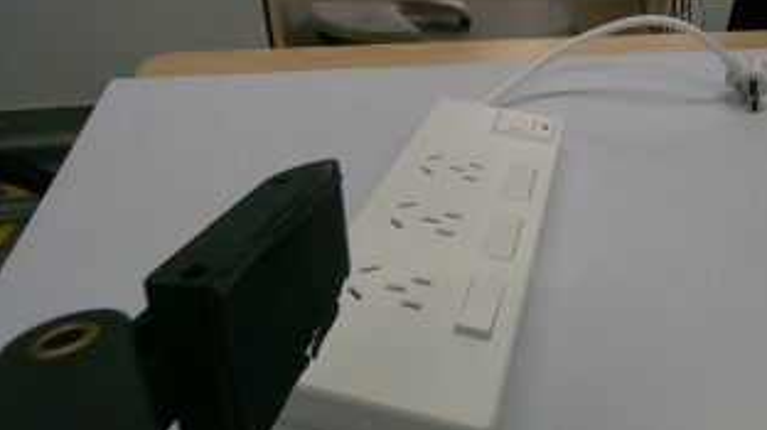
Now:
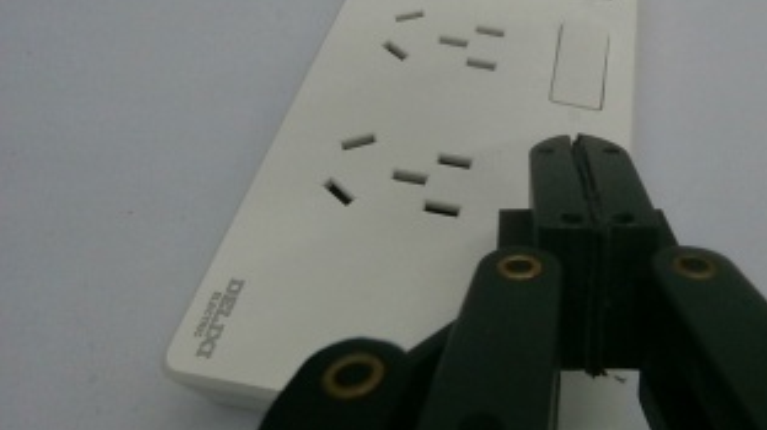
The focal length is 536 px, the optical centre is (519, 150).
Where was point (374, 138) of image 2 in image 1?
[378, 268]
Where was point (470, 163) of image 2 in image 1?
[431, 283]
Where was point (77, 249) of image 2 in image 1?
hidden
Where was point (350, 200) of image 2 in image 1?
[360, 298]
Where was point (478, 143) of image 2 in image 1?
[437, 273]
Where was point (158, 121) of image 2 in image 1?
hidden
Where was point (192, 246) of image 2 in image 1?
hidden
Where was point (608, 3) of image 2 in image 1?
[526, 203]
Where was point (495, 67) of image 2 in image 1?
[453, 234]
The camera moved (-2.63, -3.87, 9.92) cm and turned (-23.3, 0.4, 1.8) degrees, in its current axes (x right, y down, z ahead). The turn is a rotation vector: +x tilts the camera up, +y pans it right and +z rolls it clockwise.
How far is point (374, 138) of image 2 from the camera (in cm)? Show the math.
Same point in image 1: (378, 268)
Lens distortion: small
With the camera's turn undone = (378, 268) rotated by (23.3, -0.4, -1.8) degrees = (375, 51)
Shift in y = 51 - 138 = -87 px
Pixels from centre = 51 - 150 = -99 px
Depth = (focal length * move down - pixels from centre * move ahead) / shift = (536 * (-3.87) - (-99) * 9.92) / (-87) = (-2074.32 - (-982.08)) / (-87) = -1092.24 / (-87) = 12.6 cm
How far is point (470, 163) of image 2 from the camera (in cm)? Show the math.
Same point in image 1: (431, 283)
Lens distortion: small
With the camera's turn undone = (431, 283) rotated by (23.3, -0.4, -1.8) degrees = (429, 64)
Shift in y = 64 - 163 = -99 px
Pixels from centre = 64 - 150 = -86 px
Depth = (focal length * move down - pixels from centre * move ahead) / shift = (536 * (-3.87) - (-86) * 9.92) / (-99) = (-2074.32 - (-853.12)) / (-99) = -1221.2 / (-99) = 12.3 cm
